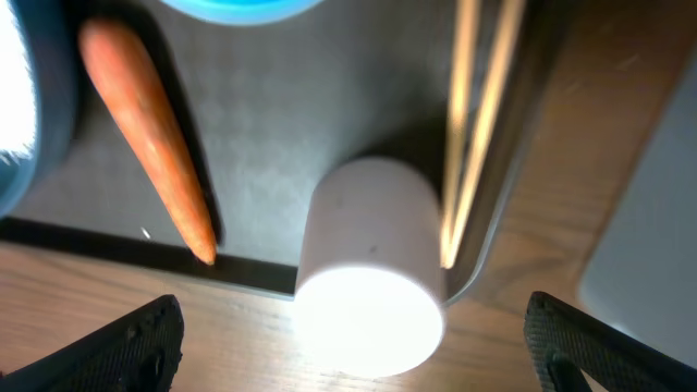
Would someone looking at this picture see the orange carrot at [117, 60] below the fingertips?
no
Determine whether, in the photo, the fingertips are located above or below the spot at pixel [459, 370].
above
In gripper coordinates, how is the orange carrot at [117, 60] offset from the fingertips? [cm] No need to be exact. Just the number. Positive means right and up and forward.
(-11, 6, 10)
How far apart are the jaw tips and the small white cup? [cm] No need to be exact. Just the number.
3
